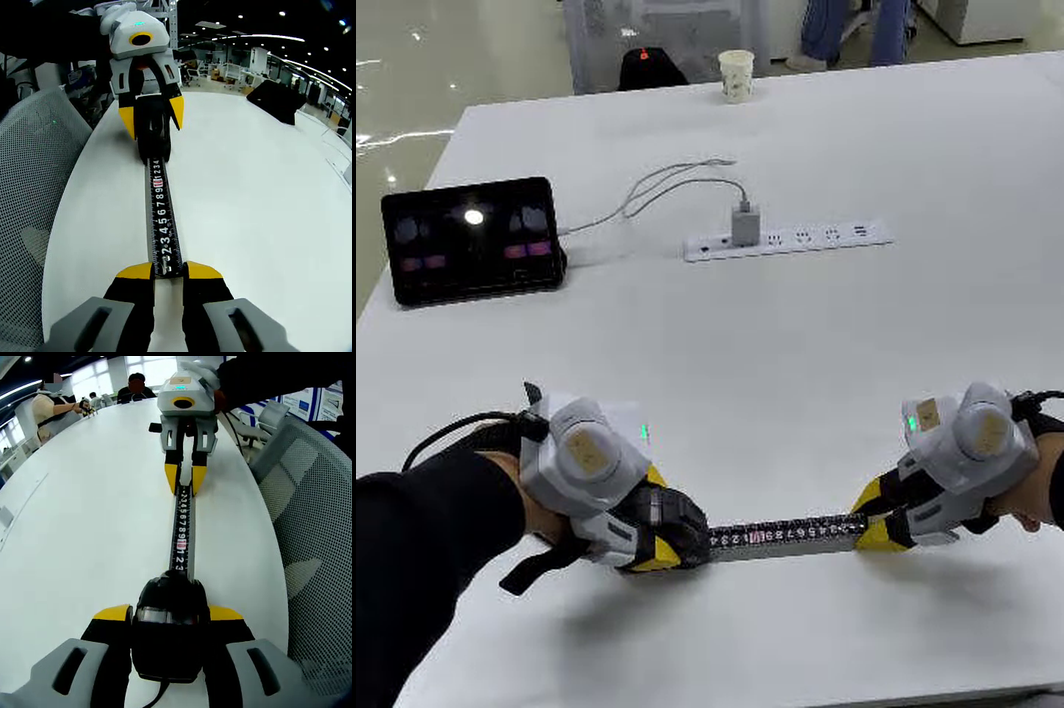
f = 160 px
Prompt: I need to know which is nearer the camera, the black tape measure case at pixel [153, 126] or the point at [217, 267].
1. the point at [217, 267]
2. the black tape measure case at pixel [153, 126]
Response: 1. the point at [217, 267]

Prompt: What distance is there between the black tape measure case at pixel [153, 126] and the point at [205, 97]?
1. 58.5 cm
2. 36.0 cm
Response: 2. 36.0 cm

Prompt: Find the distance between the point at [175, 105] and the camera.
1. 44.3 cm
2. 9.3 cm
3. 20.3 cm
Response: 3. 20.3 cm

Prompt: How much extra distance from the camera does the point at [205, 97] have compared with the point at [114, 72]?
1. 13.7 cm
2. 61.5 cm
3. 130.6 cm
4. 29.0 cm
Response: 4. 29.0 cm

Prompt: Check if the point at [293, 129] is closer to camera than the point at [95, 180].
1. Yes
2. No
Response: 2. No

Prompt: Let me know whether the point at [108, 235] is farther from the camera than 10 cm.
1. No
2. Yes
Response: 2. Yes

